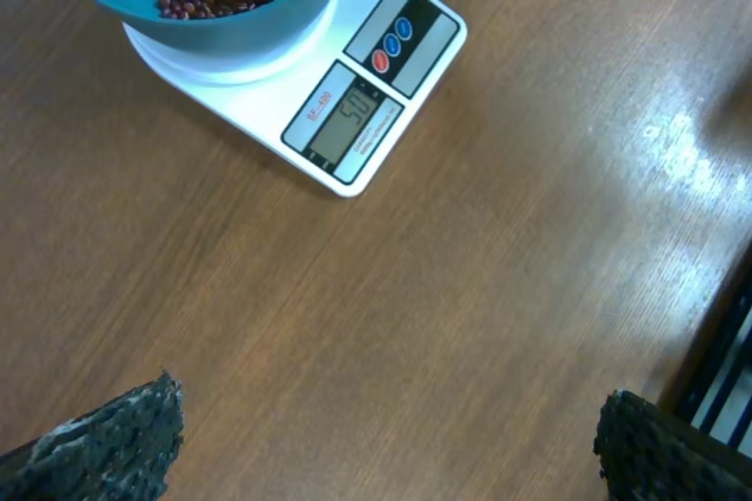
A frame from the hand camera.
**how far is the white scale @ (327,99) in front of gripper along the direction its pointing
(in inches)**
9.6

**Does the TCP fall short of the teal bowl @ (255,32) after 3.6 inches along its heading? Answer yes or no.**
yes

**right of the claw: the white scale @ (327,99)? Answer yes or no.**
no

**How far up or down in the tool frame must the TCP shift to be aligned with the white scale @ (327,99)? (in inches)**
1.2 up

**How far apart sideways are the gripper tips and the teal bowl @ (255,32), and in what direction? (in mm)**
76 left

